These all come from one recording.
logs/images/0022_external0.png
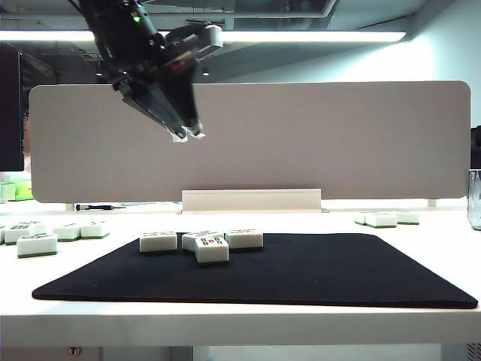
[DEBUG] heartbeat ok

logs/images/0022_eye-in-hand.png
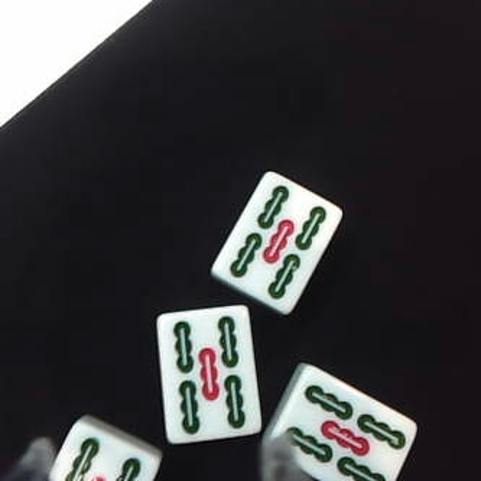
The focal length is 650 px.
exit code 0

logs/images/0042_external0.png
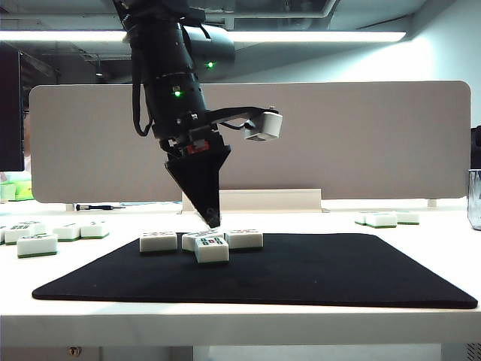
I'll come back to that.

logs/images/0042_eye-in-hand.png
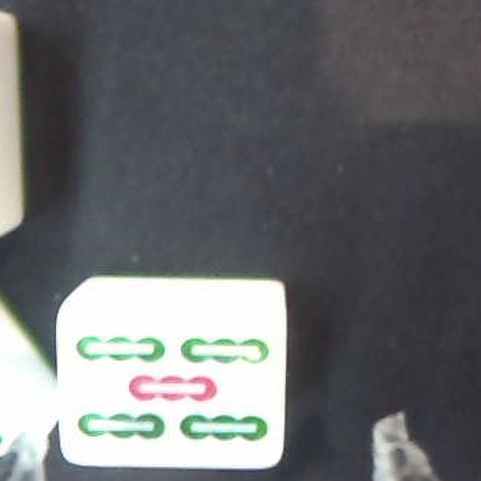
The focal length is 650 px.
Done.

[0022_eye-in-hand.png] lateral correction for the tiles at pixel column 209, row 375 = 0.2 inches to the right
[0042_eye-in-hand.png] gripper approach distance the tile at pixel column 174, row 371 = 1.4 inches
